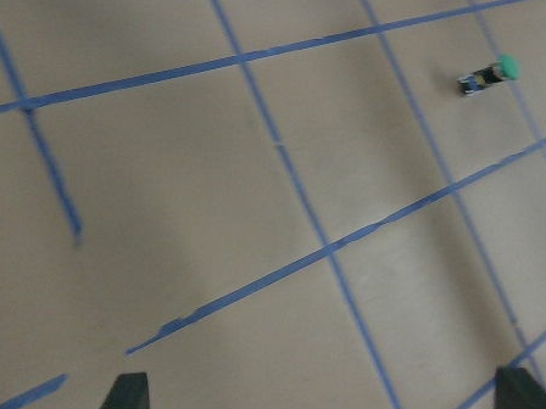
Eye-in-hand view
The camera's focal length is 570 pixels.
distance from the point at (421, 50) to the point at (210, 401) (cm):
53
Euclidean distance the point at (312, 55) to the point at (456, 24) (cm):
28
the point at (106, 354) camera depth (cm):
50
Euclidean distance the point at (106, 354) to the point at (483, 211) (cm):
52
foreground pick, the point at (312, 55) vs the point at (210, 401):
point at (210, 401)
